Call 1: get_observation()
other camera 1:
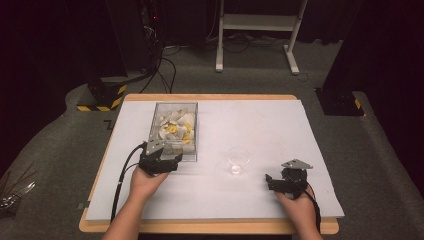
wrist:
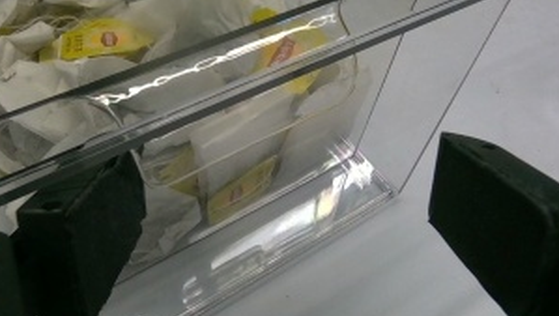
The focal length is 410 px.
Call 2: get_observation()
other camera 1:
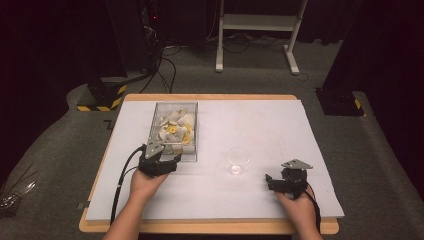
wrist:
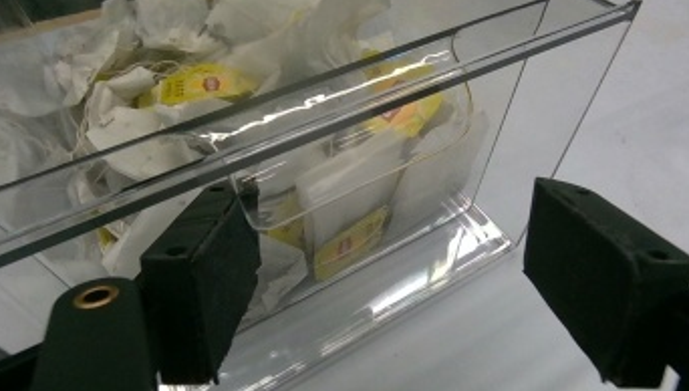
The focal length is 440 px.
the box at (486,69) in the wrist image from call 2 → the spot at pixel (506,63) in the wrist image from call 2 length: 0.006m
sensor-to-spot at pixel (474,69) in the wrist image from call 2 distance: 0.091m
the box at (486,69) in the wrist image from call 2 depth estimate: 0.092m
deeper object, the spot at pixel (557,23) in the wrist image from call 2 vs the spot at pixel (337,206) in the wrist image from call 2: The spot at pixel (337,206) in the wrist image from call 2
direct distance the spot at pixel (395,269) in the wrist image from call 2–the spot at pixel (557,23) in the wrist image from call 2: 0.111m
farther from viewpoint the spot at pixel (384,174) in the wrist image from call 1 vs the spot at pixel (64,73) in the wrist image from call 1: The spot at pixel (384,174) in the wrist image from call 1
